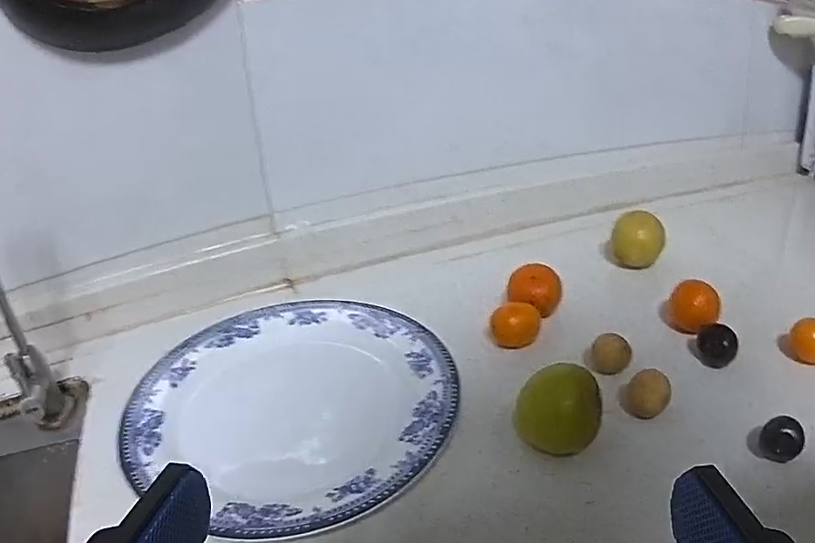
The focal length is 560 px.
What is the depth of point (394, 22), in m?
0.421
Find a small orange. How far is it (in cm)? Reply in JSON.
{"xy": [535, 284], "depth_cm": 40.1}
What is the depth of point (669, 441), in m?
0.299
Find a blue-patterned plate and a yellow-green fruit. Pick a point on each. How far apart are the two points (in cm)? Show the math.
Blue-patterned plate: pixel (307, 412), depth ≈ 33.7 cm
Yellow-green fruit: pixel (561, 408), depth ≈ 28.0 cm
Gap in the image plane ≈ 14.5 cm
Depth gap = 33.7 − 28.0 = 5.7 cm
Total distance = √(gap in the image plane² + depth gap²) = √(14.5² + 5.7²) = 15.6 cm
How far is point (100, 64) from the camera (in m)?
0.344
